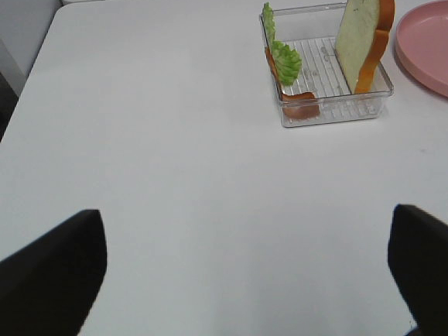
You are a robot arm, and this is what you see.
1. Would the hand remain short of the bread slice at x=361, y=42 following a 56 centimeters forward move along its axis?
No
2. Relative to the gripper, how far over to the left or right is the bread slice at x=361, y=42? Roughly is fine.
Right 14 centimeters
